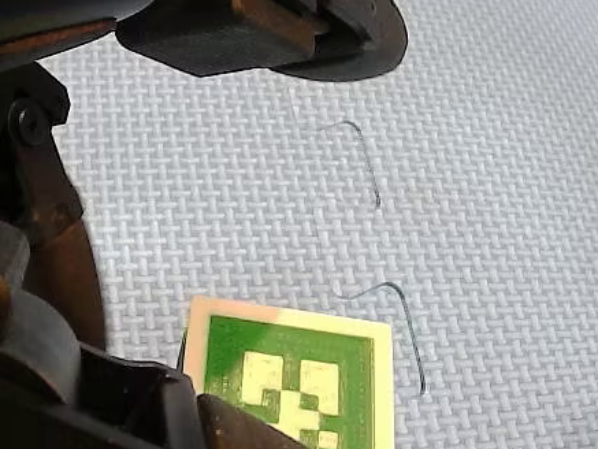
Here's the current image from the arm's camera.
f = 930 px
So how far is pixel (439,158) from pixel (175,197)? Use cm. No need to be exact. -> 8 centimetres
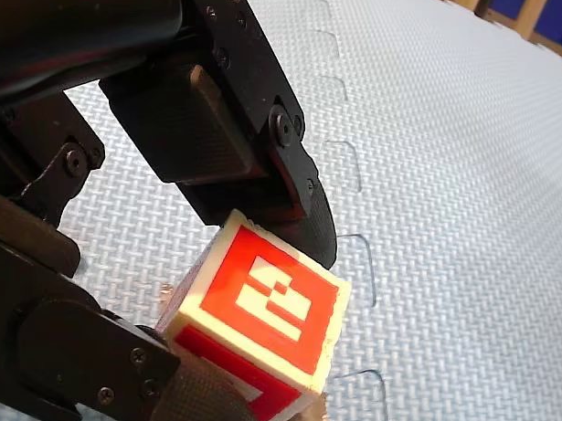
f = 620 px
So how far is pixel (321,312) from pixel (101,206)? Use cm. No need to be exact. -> 9 centimetres
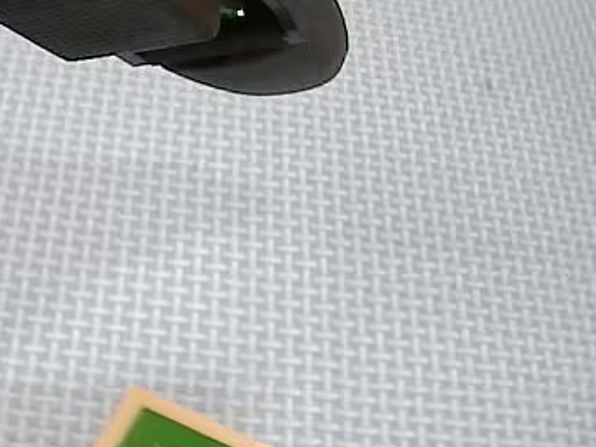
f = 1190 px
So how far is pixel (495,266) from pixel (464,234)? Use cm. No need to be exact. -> 1 centimetre
